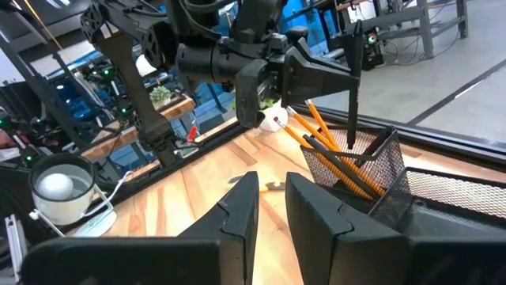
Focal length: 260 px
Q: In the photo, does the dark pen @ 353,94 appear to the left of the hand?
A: no
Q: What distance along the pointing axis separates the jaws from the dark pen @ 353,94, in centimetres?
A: Estimated 17.0 cm.
